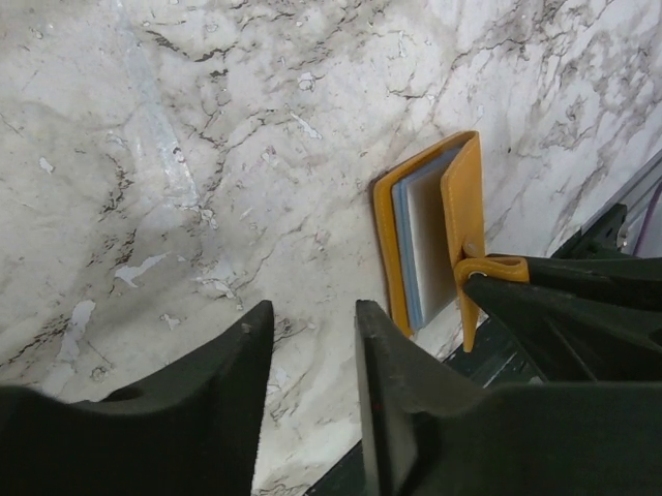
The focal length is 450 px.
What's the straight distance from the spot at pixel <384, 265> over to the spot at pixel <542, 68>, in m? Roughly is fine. 0.18 m
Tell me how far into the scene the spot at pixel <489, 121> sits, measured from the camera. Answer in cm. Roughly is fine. 28 cm
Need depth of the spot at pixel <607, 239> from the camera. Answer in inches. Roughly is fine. 18 in
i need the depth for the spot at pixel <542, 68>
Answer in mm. 299 mm
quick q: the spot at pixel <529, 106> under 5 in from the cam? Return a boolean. False
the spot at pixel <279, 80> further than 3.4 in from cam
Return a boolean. True
